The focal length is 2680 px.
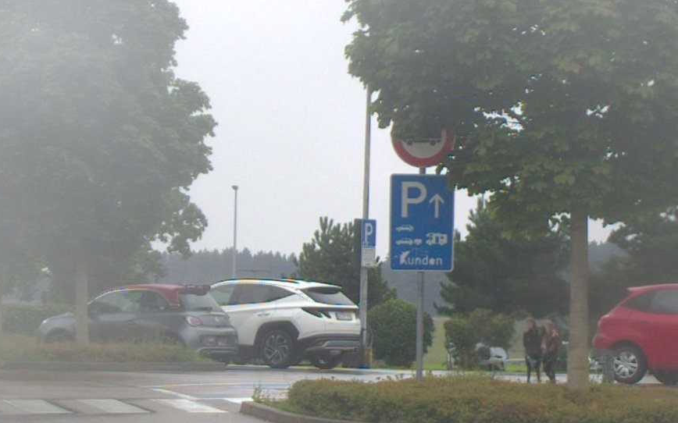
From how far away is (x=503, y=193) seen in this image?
977 inches

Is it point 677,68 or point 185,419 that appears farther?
point 185,419

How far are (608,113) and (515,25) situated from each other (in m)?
1.46

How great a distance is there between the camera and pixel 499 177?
24.5 metres

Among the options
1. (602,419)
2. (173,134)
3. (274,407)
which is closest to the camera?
(602,419)

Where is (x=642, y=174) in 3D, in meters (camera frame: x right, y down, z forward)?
(2.68, -0.32, 23.92)

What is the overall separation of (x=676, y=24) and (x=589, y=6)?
804 mm

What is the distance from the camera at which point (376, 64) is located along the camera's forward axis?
24.6 metres

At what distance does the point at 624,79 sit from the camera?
2302 centimetres

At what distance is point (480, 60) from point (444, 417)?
3127mm

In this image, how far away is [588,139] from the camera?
77.8 feet

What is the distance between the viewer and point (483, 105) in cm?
2476

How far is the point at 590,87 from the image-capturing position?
77.3ft

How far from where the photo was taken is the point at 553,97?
77.2ft

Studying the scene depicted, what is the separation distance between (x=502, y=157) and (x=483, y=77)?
841mm

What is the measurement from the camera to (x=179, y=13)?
146 feet

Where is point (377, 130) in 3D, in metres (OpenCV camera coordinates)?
(0.35, -0.74, 24.74)

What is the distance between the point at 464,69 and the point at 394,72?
2.58ft

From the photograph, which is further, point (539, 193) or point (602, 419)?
point (539, 193)

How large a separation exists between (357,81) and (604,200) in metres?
2.57

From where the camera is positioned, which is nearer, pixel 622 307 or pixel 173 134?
pixel 622 307

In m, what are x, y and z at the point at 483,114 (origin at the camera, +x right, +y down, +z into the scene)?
(1.31, -0.87, 24.32)

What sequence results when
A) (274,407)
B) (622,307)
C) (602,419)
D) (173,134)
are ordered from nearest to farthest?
(602,419) < (622,307) < (274,407) < (173,134)
